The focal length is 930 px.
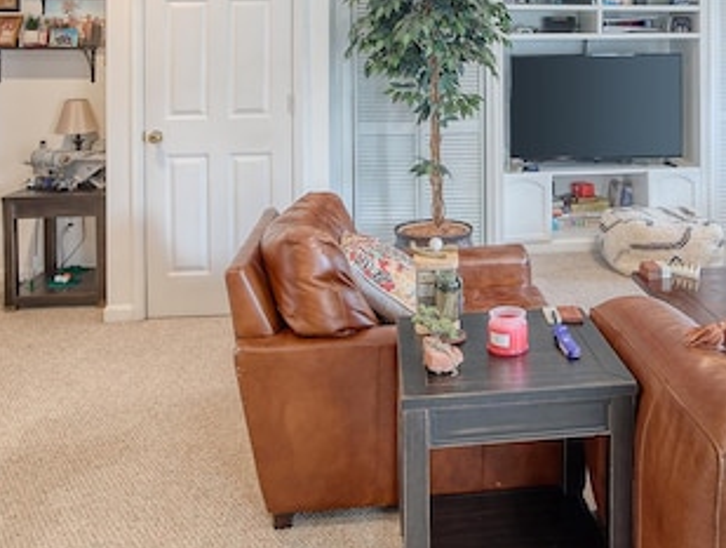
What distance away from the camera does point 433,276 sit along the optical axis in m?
2.32

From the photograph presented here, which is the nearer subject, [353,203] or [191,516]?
[191,516]

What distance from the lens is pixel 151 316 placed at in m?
5.02

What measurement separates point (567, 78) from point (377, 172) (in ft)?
4.58

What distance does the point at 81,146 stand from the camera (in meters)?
5.47

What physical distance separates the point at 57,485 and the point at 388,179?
3.25 metres

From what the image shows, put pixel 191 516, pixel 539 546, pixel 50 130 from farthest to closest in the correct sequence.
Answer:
1. pixel 50 130
2. pixel 191 516
3. pixel 539 546

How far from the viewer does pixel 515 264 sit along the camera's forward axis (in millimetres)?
3652

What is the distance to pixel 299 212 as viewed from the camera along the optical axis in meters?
3.19

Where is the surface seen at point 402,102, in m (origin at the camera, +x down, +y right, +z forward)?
(-1.04, 0.25, 5.59)

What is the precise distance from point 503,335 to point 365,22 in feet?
10.3

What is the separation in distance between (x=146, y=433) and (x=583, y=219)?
3.68 meters

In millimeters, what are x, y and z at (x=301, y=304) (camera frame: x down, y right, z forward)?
(78, -154, 2539)

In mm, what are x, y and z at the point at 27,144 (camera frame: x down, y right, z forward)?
(-750, -1890, 5632)

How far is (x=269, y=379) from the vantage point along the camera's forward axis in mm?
2515

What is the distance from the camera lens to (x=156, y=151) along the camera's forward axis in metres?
4.89

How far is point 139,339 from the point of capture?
463 cm

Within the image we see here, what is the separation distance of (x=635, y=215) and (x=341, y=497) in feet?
12.0

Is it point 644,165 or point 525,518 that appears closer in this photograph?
point 525,518

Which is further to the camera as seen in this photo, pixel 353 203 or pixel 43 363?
pixel 353 203

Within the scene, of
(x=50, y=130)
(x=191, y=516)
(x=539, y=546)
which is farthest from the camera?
(x=50, y=130)

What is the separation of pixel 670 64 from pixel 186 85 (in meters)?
3.16

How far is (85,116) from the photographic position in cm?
539
